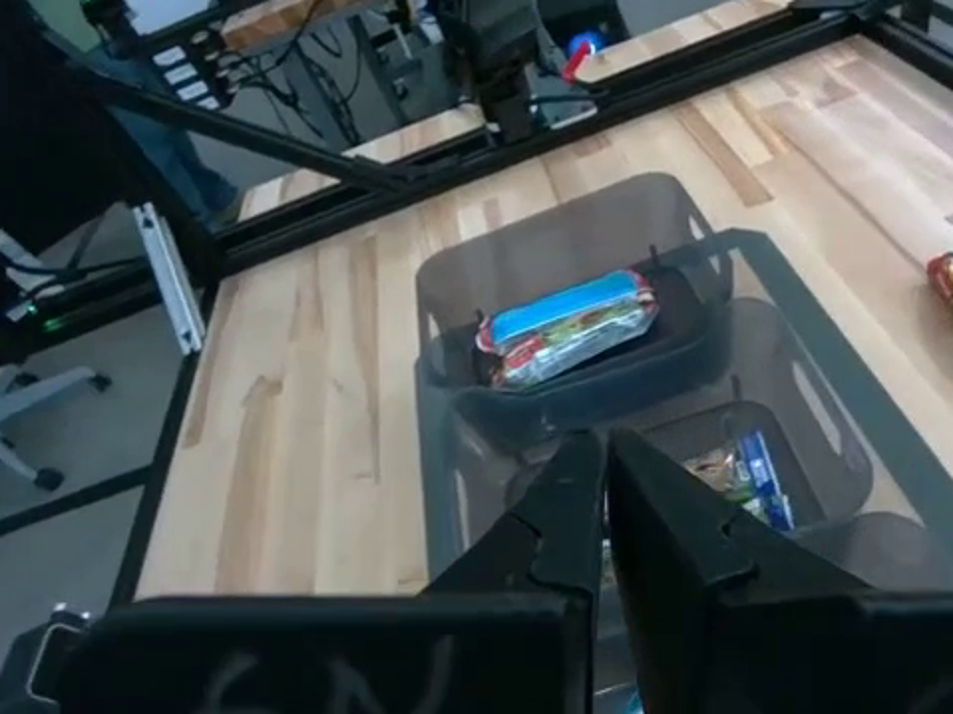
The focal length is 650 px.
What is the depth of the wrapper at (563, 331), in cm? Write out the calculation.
Physical span ≈ 11.9 cm
Edge pixels: (498, 355), (653, 299)
Apparent span = √((653 - 498)² + (355 - 299)²) = 165 px
Depth = focal length · physical span / apparent span = 650 · 11.9 / 165 = 46.9 cm
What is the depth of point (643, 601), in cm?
8.3
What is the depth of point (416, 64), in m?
2.640
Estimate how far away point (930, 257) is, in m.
0.438
